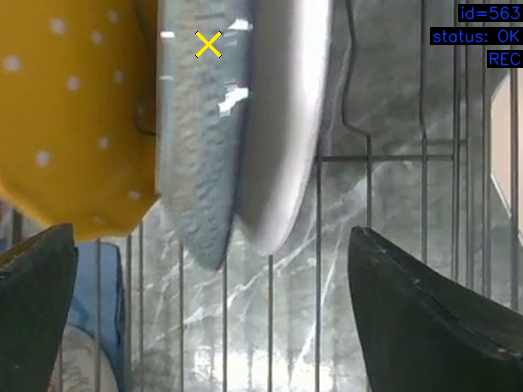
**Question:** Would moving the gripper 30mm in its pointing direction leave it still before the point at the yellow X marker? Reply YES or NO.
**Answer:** YES

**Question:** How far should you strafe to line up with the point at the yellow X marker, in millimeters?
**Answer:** left 2

